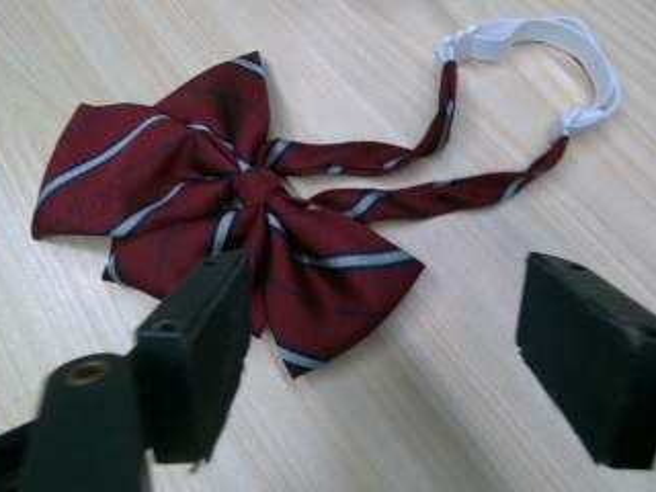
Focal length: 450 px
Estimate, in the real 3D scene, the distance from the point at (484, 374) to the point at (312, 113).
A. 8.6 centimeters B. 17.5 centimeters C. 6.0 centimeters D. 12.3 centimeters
D

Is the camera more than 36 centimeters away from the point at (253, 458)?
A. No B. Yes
A

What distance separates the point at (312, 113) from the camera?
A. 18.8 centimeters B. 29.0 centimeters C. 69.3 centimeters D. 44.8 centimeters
A

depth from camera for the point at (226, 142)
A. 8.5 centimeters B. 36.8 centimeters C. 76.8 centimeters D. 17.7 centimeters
D

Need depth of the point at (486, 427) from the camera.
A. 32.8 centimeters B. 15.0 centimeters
B

